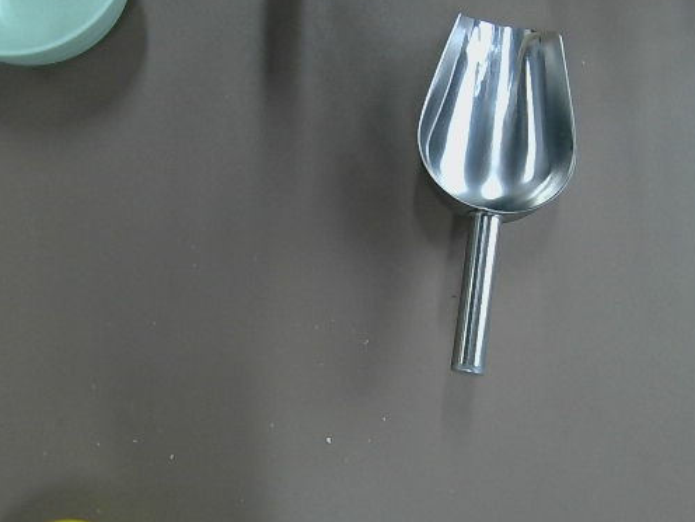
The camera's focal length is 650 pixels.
distance from camera to pixel [163, 59]?
17.2 in.
Depth to pixel [168, 368], please.
16.1 in.
how far away is pixel [188, 249] from the camera in this shot
16.5 in.
How far is pixel [450, 111] from where the picture was taken?
16.0 in.
Estimate the camera's range to pixel [128, 156].
16.8 in.
